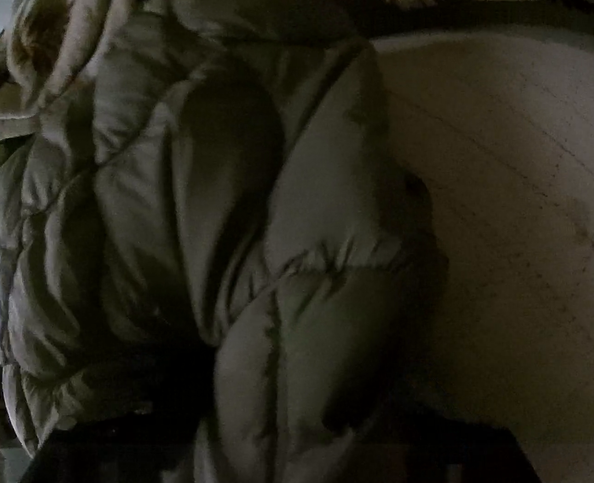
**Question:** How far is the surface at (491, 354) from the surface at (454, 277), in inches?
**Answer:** Roughly 1.3 in in a straight line.

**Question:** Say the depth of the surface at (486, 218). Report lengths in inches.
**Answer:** Maybe 3.7 in.

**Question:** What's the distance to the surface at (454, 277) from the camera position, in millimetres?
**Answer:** Maybe 95 mm.

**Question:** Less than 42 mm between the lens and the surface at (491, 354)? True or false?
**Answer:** false

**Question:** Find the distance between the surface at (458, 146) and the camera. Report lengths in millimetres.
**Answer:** Around 108 mm.

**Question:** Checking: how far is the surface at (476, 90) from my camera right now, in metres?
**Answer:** Roughly 0.109 m from the viewpoint.

